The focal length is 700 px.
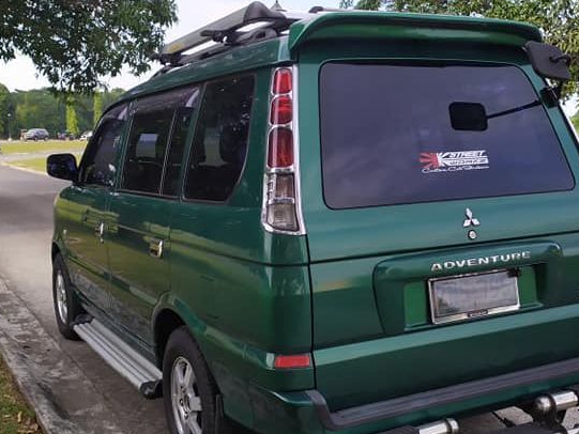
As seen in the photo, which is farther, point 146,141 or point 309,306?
point 146,141

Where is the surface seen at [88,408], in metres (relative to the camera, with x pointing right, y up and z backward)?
(-1.28, -1.22, -4.43)

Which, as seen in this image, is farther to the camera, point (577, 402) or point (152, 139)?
point (152, 139)

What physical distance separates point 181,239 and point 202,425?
34.8 inches

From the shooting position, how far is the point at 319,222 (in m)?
2.68

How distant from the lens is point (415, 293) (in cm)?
280

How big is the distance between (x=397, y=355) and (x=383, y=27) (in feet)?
4.48

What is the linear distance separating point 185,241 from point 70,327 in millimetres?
3029

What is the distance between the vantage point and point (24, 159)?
46608mm

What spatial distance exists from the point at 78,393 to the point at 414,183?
297cm

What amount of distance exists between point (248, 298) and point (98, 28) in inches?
622

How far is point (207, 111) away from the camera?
3412 mm

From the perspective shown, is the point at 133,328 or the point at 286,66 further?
the point at 133,328

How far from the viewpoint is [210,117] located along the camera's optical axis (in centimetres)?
337

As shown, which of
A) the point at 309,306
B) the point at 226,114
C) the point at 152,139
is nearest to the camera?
the point at 309,306

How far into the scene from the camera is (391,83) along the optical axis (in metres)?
2.99

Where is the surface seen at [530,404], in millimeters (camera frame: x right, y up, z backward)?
(1084, -846, -3068)

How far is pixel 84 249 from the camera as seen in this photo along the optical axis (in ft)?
16.8

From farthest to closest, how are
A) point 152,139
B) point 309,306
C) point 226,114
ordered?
point 152,139
point 226,114
point 309,306

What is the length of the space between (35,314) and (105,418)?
116 inches

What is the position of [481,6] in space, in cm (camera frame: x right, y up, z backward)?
(506, 555, -1835)

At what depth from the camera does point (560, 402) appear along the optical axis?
2.97 metres

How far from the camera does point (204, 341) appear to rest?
313 cm
